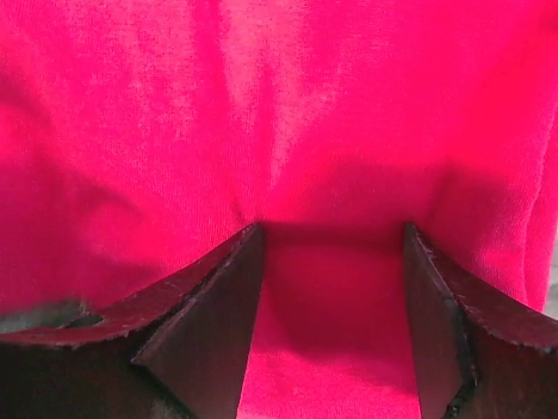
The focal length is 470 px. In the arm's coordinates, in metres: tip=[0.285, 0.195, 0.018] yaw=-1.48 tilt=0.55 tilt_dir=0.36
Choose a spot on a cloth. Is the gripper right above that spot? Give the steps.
Cloth: pixel (333, 69)
Going straight down, the gripper lands at: (330, 238)
Gap right in the image ≈ 0.003 m
Gap up in the image ≈ 0.052 m
Image right, in the arm's axes = (cos(yaw), sin(yaw)) = (cos(-1.48), sin(-1.48)) = (0.091, -0.996)
Image up, in the arm's axes = (-sin(yaw), cos(yaw)) = (0.996, 0.091)
Move = gap right × image right + gap up × image up = 0.003 × (0.091, -0.996) + 0.052 × (0.996, 0.091) = (0.052, 0.002) m
New position = tip + move = (0.285, 0.195) + (0.052, 0.002) = (0.337, 0.197) m
Length of the move = √(0.052² + 0.002²) = 0.052 m
Lined up (within 0.02 m)? 0.052 ≥ 0.02, so no
